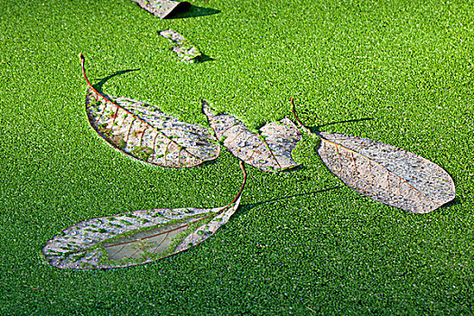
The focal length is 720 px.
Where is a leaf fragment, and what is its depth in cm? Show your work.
Location: (136, 236)
Opposite edges: (44, 255), (237, 207)
Apparent size = sqrt((237 - 44)^2 + (255 - 207)^2) = 199 px
Actual size: about 11.5 cm
Depth = focal length * actual size / apparent size = 720 * 11.5 / 199 = 41.6 cm
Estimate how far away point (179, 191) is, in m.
0.44
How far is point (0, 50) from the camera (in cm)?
55.3
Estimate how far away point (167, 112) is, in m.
0.49
